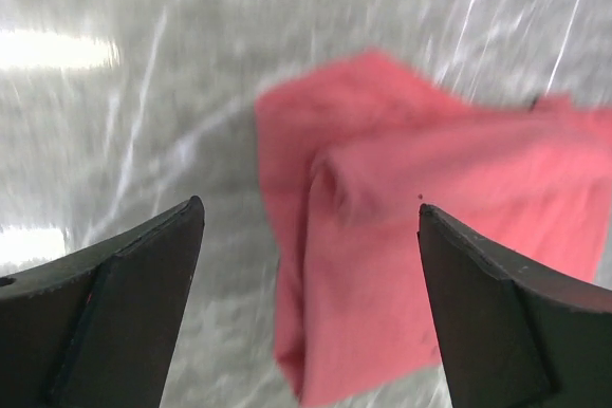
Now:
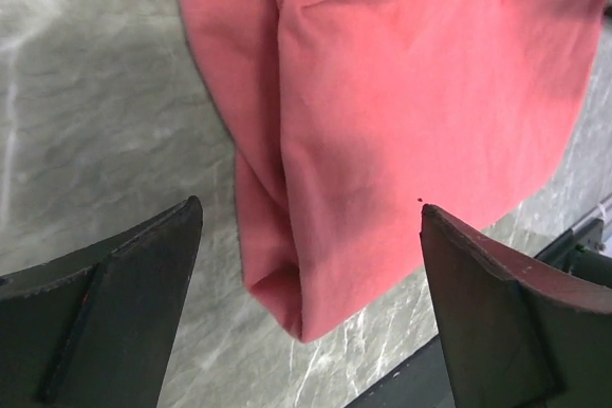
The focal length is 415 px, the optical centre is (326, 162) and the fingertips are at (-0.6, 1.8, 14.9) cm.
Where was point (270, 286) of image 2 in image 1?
[290, 361]
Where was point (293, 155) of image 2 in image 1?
[312, 269]
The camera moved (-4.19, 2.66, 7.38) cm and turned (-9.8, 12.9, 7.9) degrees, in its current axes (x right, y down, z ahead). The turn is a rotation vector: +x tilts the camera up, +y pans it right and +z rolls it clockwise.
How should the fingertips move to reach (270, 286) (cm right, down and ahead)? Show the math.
Match in image 1: (290, 361)
Lens distortion: small
Without the rotation = (290, 361) rotated by (9.8, -12.9, -7.9) degrees = (221, 294)
Disparity in x = 221 - 270 = -49 px
Pixels from centre = 221 - 326 = -105 px
Depth = (focal length · move right - pixels from centre · move ahead) / disparity = (415 · (-4.19) - (-105) · 7.38) / (-49) = (-1738.85 - (-774.9)) / (-49) = -963.95 / (-49) = 19.7 cm
Right of the camera = (x - centre x) · depth / focal length = (270 - 326) · 19.7 / 415 = -2.7 cm
Down from the camera = (y - centre y) · depth / focal length = (286 - 162) · 19.7 / 415 = 5.9 cm
Offset = (right, down, depth) - fingertips = (-2.7, 5.9, 19.7) - (-0.6, 1.8, 14.9) = (-2.1, 4.1, 4.8) cm
If I closed now, would that point be between the fingertips? no
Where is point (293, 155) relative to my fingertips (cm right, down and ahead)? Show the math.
Match in image 1: (312, 269)
Lens distortion: small
Without the rotation = (312, 269) rotated by (9.8, -12.9, -7.9) degrees = (228, 205)
Disparity in x = 228 - 293 = -65 px
Pixels from centre = 228 - 326 = -98 px
Depth = (focal length · move right - pixels from centre · move ahead) / disparity = (415 · (-4.19) - (-98) · 7.38) / (-65) = (-1738.85 - (-723.24)) / (-65) = -1015.61 / (-65) = 15.6 cm
Right of the camera = (x - centre x) · depth / focal length = (293 - 326) · 15.6 / 415 = -1.2 cm
Down from the camera = (y - centre y) · depth / focal length = (155 - 162) · 15.6 / 415 = -0.3 cm
Offset = (right, down, depth) - fingertips = (-1.2, -0.3, 15.6) - (-0.6, 1.8, 14.9) = (-0.6, -2.1, 0.7) cm
If I closed now, would that point be between the fingertips? no
